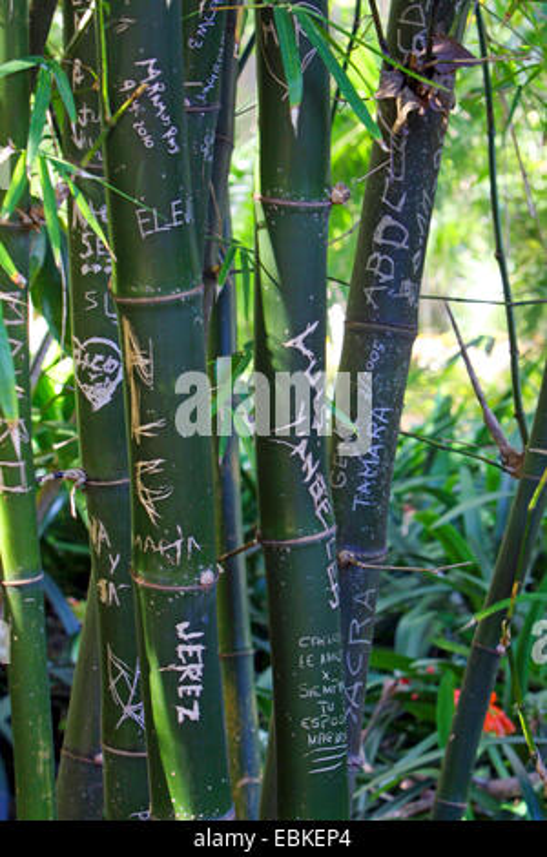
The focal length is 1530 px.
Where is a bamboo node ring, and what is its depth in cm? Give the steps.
Pixel: (157, 298)
Edge pixels: (115, 301), (201, 292)
Apparent span = √((201 - 115)² + (301 - 292)²) = 86 px
Physical span ≈ 8.6 cm
Depth = focal length · physical span / apparent span = 1530 · 8.6 / 86 = 153.0 cm
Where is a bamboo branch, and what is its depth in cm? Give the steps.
Pixel: (487, 414)
Edge pixels: (445, 303), (516, 478)
Apparent span = √((516 - 445)² + (478 - 303)²) = 189 px
Physical span ≈ 23.8 cm
Depth = focal length · physical span / apparent span = 1530 · 23.8 / 189 = 192.7 cm
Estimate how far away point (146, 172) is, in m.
1.522
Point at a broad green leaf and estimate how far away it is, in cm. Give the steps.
Pixel: (338, 72)
Edge pixels: (298, 10), (380, 139)
Apparent span = √((380 - 298)² + (139 - 10)²) = 153 px
Physical span ≈ 15.3 cm
Depth = focal length · physical span / apparent span = 1530 · 15.3 / 153 = 153.0 cm
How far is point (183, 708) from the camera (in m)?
1.592
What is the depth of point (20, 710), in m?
1.750
